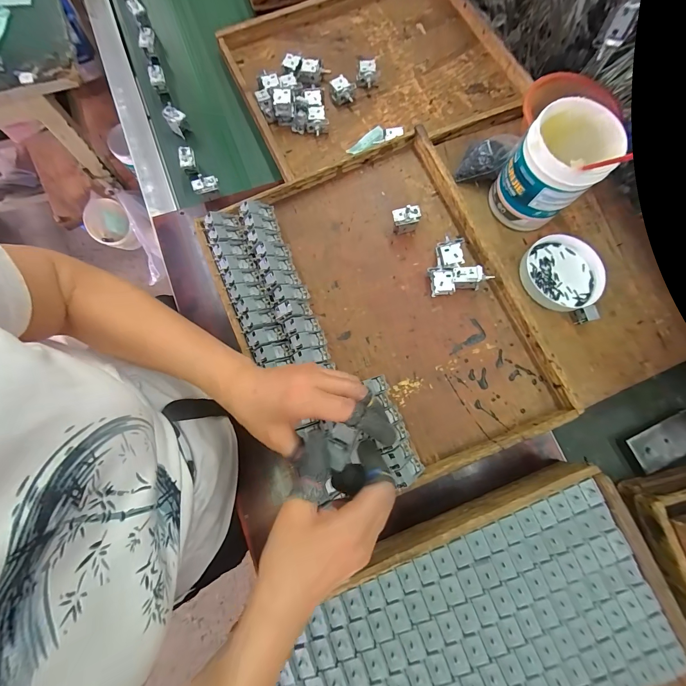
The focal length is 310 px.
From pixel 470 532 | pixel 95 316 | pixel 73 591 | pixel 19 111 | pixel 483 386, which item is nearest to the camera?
pixel 73 591

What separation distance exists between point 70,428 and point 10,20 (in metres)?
0.88

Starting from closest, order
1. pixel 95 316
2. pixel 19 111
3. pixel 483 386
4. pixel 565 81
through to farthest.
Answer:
1. pixel 95 316
2. pixel 483 386
3. pixel 565 81
4. pixel 19 111

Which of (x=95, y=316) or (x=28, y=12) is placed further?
(x=28, y=12)

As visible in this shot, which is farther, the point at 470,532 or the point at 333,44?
the point at 333,44

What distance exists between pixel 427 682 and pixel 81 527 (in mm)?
406

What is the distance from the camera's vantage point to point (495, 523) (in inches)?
15.27

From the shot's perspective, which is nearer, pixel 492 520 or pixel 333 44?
pixel 492 520

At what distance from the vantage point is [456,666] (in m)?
0.35

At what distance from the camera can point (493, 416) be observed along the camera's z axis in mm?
445

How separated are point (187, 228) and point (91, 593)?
513 mm

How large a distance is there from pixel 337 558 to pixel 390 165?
0.54m

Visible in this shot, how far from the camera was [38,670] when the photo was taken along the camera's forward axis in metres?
0.15

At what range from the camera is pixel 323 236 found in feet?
1.66

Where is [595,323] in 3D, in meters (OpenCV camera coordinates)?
(0.389, -0.030, 0.481)

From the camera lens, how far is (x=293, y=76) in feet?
1.92

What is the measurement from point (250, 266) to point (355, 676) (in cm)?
53.7

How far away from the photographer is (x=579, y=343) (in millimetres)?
477

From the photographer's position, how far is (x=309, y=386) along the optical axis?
0.27m

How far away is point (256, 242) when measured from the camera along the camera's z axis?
45.5 centimetres

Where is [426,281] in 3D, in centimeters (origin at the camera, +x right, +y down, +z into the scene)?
(12.9, -9.6, 48.3)

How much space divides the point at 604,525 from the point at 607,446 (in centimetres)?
14.5

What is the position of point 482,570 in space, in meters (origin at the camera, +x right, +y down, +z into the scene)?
(0.169, 0.275, 0.376)
